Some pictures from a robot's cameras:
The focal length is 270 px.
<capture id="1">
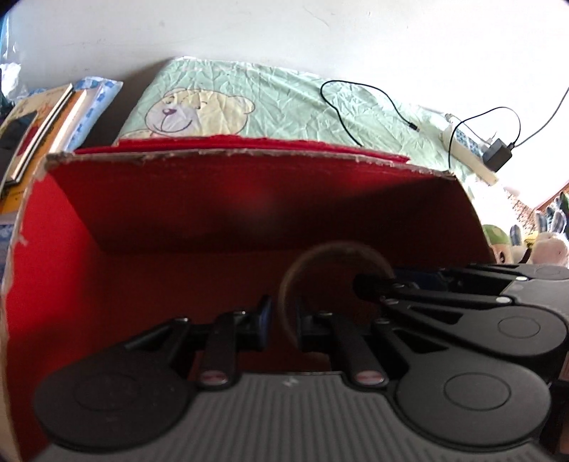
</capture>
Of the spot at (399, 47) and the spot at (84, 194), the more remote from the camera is the spot at (399, 47).
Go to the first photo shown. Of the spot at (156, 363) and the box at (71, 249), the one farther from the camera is the box at (71, 249).
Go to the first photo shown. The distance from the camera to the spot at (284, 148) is 0.138 m.
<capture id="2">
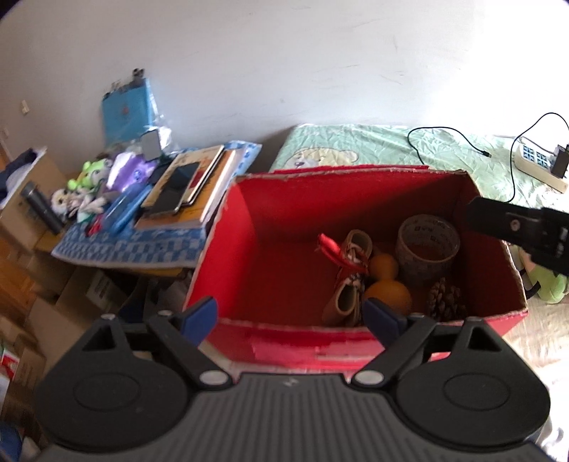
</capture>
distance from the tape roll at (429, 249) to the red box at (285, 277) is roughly 0.210 m
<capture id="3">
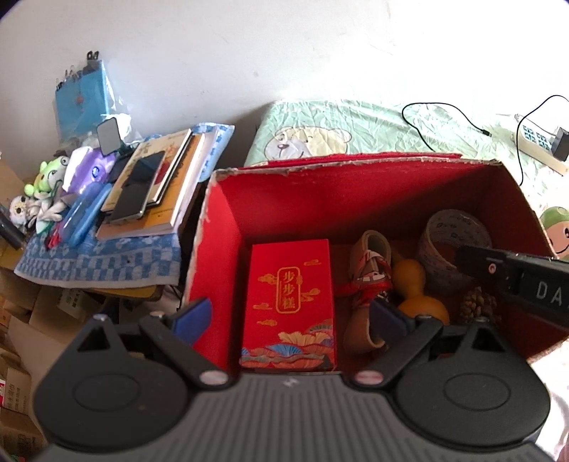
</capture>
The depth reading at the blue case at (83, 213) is 0.395 m.
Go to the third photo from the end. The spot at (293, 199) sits 0.180 m from the camera.
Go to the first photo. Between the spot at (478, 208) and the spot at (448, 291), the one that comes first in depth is the spot at (448, 291).
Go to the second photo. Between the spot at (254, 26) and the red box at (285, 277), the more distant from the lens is the spot at (254, 26).
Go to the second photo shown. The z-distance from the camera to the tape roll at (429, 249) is 0.346 m.
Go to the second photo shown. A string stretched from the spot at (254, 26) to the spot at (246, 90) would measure 0.183 m.
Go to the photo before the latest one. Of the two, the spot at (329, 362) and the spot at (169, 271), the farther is the spot at (169, 271).
